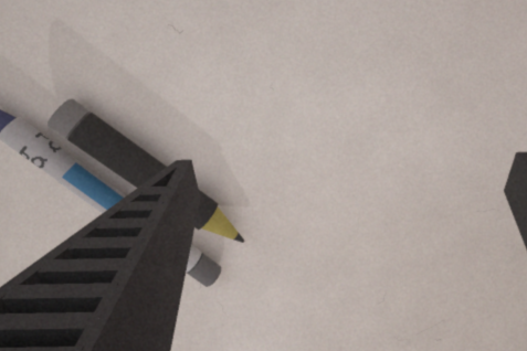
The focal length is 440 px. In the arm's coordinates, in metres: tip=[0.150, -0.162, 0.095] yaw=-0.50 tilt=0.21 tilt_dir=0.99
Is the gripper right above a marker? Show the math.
Marker: at (127, 159)
Spot straight below the gripper: (329, 77)
Error right in the image: about -0.093 m
Error up in the image: about -0.032 m
Image right, in the arm's axes = (cos(yaw), sin(yaw)) = (cos(-0.50), sin(-0.50)) = (0.878, -0.479)
Image up, in the arm's axes = (-sin(yaw), cos(yaw)) = (0.479, 0.878)
Move = error right * image right + error up * image up = -0.093 * (0.878, -0.479) + (-0.032) * (0.479, 0.878) = (-0.097, 0.016) m
Target = tip + move = (0.150, -0.162) + (-0.097, 0.016) = (0.053, -0.146) m
Length of the move = sqrt((-0.097)^2 + 0.016^2) = 0.098 m
Lined up (within 0.02 m)? 0.098 >= 0.02, so no
